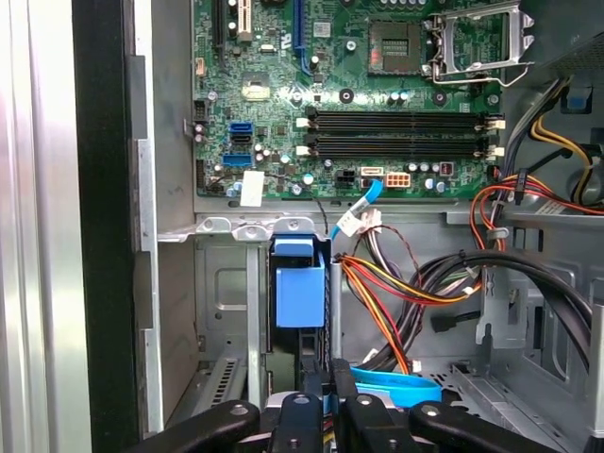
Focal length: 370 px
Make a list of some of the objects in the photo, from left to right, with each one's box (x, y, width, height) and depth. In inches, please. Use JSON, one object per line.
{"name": "green motherboard", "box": [193, 0, 312, 199], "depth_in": 11.5}
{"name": "black RAM slot", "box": [211, 0, 15, 65], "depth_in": 11.0}
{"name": "bright blue plastic part", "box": [222, 154, 31, 13], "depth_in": 11.4}
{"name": "bright blue plastic part", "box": [228, 121, 26, 14], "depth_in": 11.2}
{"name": "blue plastic latch", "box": [274, 236, 39, 22], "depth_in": 6.1}
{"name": "blue plastic latch", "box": [276, 254, 50, 74], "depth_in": 6.4}
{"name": "black RAM slot", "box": [306, 107, 178, 27], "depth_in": 11.3}
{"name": "black RAM slot", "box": [307, 135, 180, 24], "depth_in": 11.4}
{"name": "blue flat cable", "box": [330, 179, 53, 62], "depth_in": 10.0}
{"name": "bright blue plastic part", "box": [351, 368, 91, 40], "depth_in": 7.5}
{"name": "white cable connector", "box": [357, 209, 25, 25], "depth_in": 11.8}
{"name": "black cable bundle", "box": [359, 250, 233, 121], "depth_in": 8.2}
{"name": "white cable connector", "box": [411, 360, 11, 13], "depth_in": 12.7}
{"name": "metal CPU socket bracket", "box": [422, 0, 112, 87], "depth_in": 11.3}

